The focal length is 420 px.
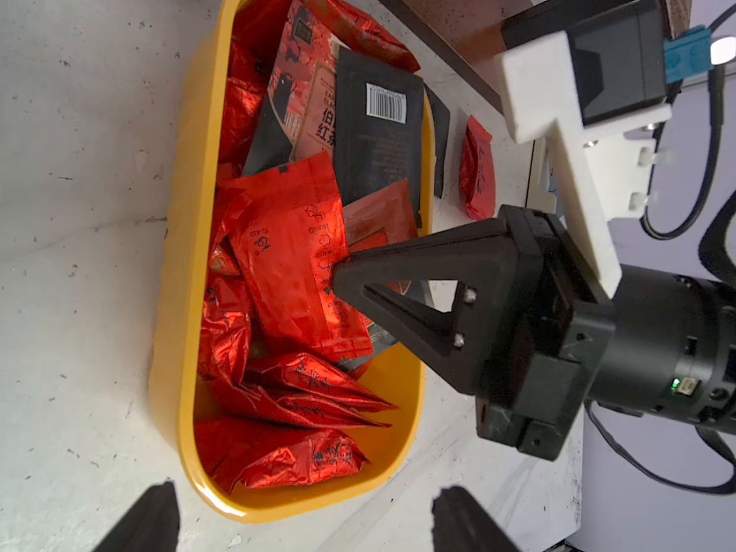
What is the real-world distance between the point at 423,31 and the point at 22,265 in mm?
363

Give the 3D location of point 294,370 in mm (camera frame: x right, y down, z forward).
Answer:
(-38, 44, 210)

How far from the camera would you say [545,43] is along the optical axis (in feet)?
0.476

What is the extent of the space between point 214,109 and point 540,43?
0.120 meters

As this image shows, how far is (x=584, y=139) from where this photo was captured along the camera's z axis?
0.153 metres

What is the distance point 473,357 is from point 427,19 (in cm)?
31.6

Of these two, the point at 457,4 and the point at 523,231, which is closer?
the point at 523,231

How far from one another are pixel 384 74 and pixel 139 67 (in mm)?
132

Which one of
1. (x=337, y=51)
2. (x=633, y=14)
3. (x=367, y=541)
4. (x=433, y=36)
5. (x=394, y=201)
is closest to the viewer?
(x=633, y=14)

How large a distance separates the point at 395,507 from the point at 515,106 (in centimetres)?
31.5

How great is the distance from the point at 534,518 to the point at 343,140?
1.823 feet

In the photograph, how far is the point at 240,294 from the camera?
0.190 metres

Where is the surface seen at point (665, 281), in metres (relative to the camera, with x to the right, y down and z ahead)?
(0.119, 0.002, 0.191)

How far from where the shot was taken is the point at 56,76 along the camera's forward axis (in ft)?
0.572

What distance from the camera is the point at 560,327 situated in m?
0.158

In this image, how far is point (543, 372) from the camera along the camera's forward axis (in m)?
0.161

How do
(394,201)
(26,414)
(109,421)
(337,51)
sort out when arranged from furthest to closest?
(394,201)
(337,51)
(109,421)
(26,414)

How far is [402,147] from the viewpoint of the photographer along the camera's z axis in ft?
0.864

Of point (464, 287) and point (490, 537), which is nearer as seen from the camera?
point (490, 537)

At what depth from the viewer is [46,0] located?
0.564ft

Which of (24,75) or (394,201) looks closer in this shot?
(24,75)

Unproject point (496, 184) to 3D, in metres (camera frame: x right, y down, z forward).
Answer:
(0.146, -0.101, 0.521)

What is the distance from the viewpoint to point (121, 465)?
7.64 inches
